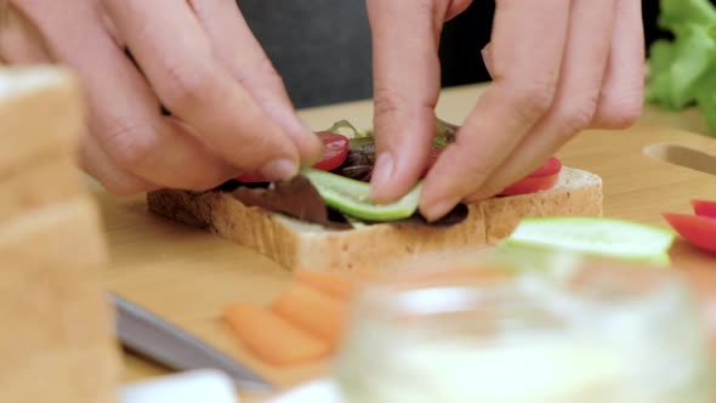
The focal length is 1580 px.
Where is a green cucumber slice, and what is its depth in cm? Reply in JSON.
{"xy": [596, 238], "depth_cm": 46.0}
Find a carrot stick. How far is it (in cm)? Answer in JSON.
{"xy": [273, 336], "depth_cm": 42.1}
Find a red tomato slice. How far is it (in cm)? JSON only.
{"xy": [325, 162], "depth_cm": 52.4}
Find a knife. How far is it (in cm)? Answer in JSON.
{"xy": [176, 346], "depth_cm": 40.9}
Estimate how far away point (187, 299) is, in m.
0.47
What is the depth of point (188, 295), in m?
0.47
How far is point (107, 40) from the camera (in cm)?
51.2
